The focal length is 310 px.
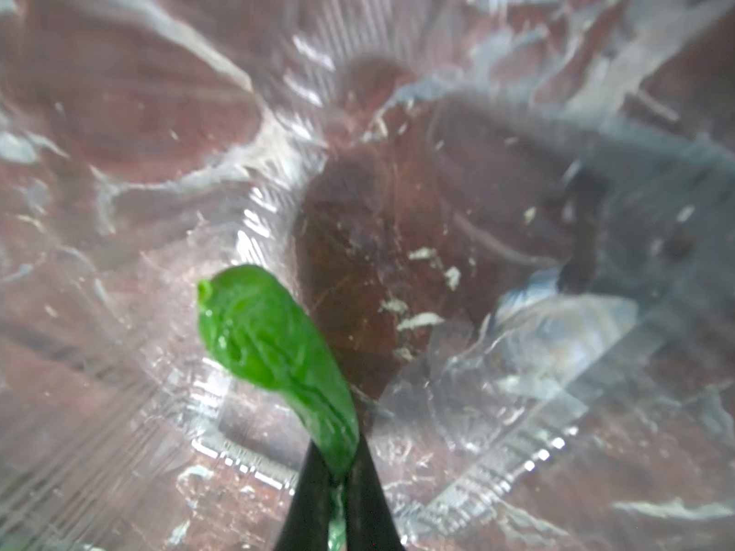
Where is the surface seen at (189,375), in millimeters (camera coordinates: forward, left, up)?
(98, 59, -31)

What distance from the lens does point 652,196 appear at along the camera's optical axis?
73 millimetres

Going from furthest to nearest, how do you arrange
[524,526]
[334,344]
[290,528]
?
[524,526] → [334,344] → [290,528]

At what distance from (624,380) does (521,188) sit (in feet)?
0.19

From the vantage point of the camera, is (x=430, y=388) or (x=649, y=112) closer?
(x=649, y=112)

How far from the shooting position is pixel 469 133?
0.228ft

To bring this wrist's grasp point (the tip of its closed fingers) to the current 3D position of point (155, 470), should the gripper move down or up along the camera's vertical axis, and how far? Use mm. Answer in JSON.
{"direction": "down", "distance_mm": 23}

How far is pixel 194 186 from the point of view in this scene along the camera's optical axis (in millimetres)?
75

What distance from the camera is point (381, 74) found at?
6.6cm

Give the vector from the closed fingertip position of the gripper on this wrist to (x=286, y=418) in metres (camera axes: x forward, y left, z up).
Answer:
(0.007, 0.018, 0.004)

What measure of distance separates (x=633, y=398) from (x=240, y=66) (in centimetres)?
12.7

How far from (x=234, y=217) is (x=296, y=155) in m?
0.02

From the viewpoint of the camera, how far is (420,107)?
0.07 meters

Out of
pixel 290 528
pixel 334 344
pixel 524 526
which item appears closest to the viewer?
pixel 290 528

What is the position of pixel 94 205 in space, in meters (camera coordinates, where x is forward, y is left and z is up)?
(0.078, 0.076, 0.018)

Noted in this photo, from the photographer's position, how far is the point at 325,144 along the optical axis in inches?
2.80

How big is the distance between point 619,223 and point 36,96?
14.3 cm

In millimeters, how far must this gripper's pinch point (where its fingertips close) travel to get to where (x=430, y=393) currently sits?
32

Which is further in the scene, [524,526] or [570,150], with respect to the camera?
[524,526]

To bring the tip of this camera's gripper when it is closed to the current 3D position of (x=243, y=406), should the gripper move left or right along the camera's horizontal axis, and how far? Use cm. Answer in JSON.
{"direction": "left", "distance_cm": 3.3}

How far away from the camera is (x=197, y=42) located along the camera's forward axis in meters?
0.06

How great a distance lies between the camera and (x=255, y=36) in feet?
0.21

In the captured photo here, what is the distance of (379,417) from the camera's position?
0.326ft

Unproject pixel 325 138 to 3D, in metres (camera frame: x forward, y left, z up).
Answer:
(0.071, 0.010, 0.030)

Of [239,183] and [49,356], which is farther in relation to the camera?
[49,356]

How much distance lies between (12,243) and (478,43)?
136 mm
